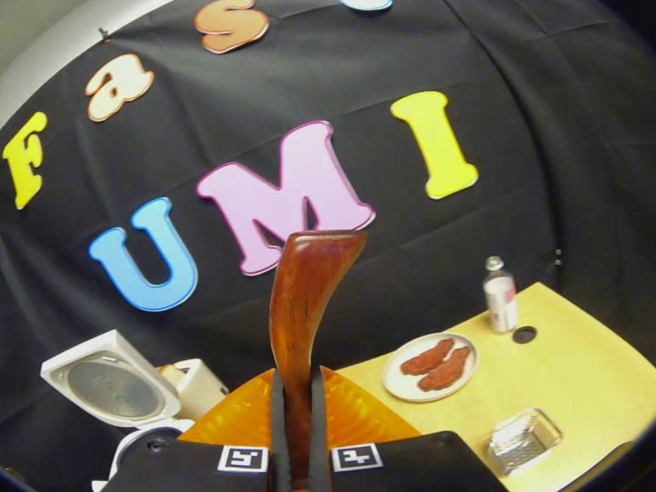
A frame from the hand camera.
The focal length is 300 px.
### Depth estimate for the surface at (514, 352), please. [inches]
17.9 in

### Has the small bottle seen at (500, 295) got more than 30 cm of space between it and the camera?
yes

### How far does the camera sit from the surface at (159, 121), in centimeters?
60.7 cm

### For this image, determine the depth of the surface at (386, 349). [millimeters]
785 mm

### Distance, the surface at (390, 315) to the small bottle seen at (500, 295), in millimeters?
336 mm

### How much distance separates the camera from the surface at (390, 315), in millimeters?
761 mm

